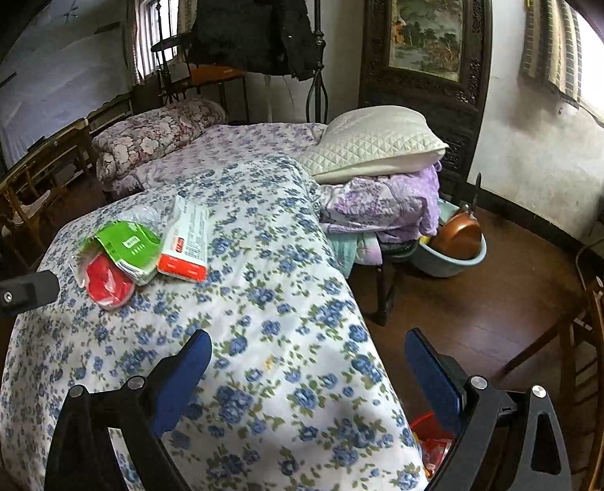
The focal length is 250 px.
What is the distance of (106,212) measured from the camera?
12.88 inches

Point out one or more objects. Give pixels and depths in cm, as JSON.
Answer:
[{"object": "copper pan", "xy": [455, 239], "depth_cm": 71.7}, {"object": "red wrapper", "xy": [107, 280], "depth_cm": 17.2}, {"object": "white pillow", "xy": [375, 141], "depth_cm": 48.2}, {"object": "wooden floor", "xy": [486, 322], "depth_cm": 66.6}, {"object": "red trash basket", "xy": [435, 442], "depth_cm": 35.9}]

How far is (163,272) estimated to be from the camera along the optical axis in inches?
7.38

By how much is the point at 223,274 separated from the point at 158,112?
5.097 ft

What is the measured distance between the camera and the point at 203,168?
77.0 cm

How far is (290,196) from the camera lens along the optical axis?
30.4 centimetres

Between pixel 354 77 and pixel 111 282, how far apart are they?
140.7 centimetres

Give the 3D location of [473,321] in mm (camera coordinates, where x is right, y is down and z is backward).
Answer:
(603, 256, -678)

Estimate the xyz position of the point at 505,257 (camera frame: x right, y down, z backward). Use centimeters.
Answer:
(98.9, 3.4, -89.6)

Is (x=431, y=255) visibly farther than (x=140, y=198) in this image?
Yes

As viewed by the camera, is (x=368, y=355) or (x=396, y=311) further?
(x=396, y=311)

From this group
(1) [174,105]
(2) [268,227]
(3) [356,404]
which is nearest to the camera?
(3) [356,404]

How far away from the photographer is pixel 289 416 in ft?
0.406

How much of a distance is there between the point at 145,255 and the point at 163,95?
2.184 metres

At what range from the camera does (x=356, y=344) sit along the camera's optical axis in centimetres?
16.0

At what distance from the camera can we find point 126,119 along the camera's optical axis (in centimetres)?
110.2

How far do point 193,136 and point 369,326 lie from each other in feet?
4.446

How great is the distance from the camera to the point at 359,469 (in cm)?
9.5
